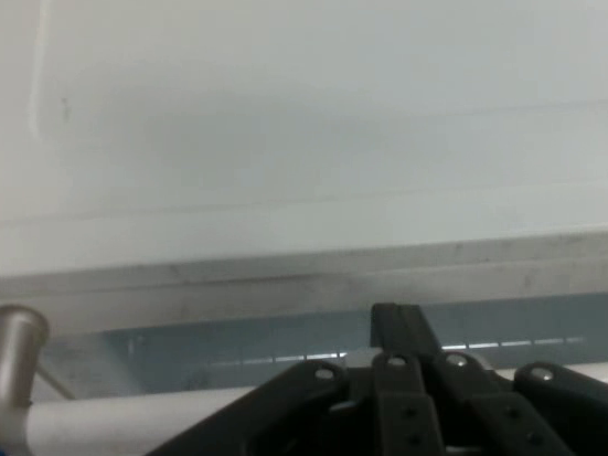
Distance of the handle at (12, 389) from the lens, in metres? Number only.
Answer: 0.224
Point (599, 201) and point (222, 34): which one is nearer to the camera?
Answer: point (599, 201)
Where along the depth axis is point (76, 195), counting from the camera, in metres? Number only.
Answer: 0.236
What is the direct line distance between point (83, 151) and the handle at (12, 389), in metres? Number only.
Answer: 0.087
